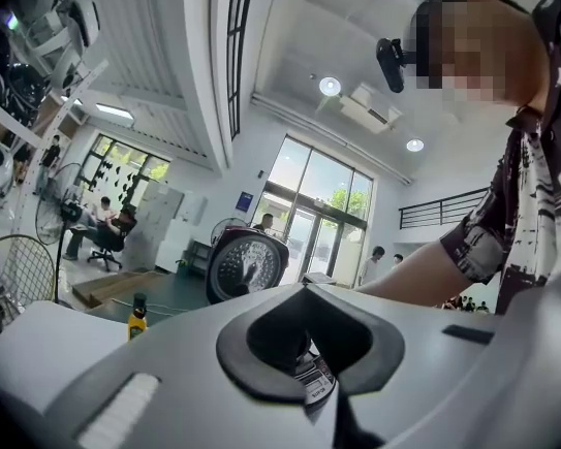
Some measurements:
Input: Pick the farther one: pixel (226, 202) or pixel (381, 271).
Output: pixel (381, 271)
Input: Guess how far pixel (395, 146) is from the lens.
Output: 450 cm
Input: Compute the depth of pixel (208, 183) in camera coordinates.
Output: 358 cm
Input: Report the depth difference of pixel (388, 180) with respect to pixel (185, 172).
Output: 157 cm
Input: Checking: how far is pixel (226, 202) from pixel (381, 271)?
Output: 528 cm
